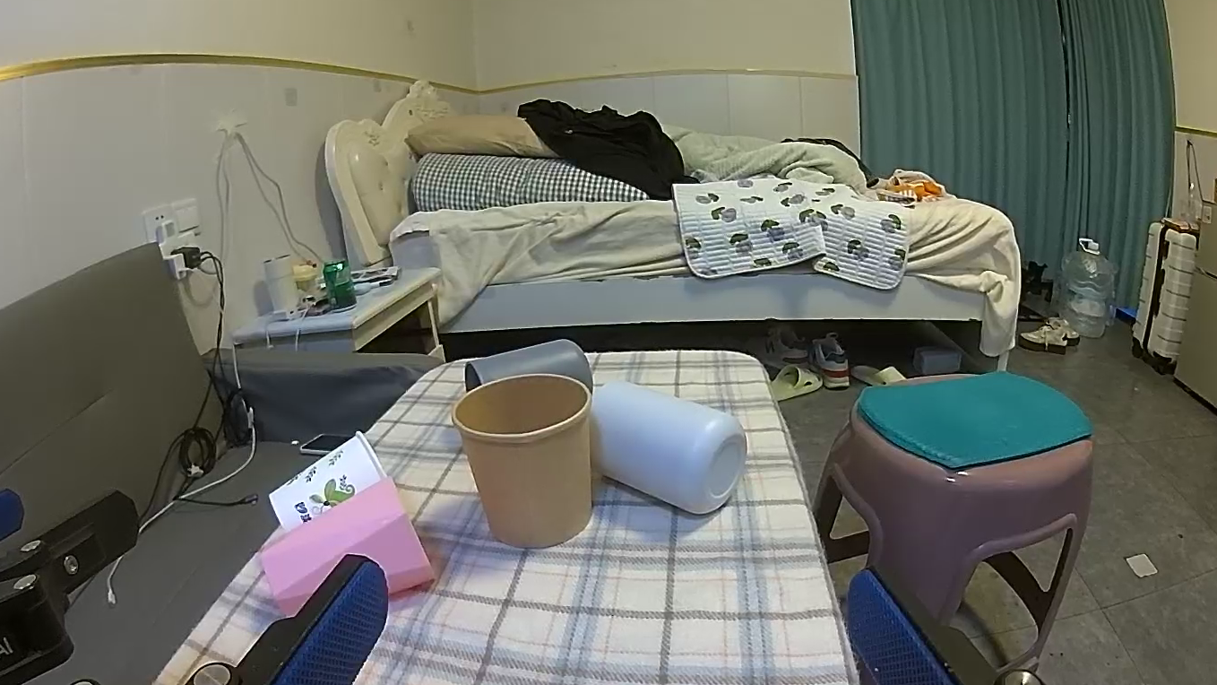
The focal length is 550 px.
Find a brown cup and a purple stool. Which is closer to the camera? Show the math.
Brown cup: at (503, 420), depth ≈ 37.4 cm
Purple stool: at (936, 522), depth ≈ 46.7 cm
Comparison: 37.4 < 46.7
Closer: brown cup
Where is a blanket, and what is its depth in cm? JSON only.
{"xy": [766, 222], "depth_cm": 143.6}
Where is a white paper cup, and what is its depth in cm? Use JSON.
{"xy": [343, 473], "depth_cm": 33.1}
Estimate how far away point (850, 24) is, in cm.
233.8
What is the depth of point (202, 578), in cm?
57.6
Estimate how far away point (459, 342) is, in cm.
169.7
